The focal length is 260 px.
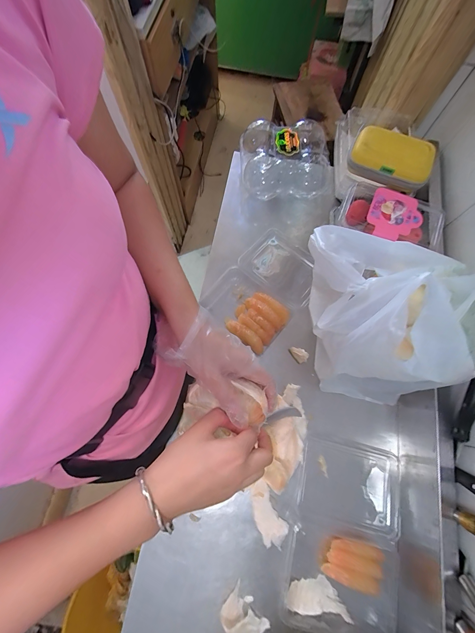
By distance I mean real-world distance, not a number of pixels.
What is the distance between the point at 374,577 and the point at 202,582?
268 millimetres

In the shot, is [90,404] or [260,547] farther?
[260,547]

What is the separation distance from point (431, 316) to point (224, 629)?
526 mm

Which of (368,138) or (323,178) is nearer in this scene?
(368,138)

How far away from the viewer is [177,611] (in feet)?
1.352

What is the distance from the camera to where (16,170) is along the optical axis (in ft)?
0.451

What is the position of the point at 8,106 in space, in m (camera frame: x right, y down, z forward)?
(-0.116, -0.107, 0.134)

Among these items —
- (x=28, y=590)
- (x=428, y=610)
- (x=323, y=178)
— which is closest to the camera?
(x=28, y=590)

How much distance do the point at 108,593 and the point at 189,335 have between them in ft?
4.134

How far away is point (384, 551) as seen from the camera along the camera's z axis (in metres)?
0.416

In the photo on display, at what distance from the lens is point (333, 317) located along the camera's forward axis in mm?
317

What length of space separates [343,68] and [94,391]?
1.987m

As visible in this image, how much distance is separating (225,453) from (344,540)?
13.28 inches

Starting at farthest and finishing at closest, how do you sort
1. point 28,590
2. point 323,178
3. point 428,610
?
point 323,178
point 428,610
point 28,590

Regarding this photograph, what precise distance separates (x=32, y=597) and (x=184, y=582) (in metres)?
0.313

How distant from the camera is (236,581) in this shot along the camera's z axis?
421 mm

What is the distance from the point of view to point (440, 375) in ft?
0.951

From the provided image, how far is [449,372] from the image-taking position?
11.18 inches

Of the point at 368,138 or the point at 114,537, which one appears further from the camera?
the point at 368,138

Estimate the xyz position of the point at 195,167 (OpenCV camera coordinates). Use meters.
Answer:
(-0.229, -0.820, 1.450)

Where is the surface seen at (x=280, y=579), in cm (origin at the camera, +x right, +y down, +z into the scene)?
(6.7, 41.6, 41.6)

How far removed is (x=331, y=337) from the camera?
344 mm

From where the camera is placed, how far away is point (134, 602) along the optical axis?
413mm
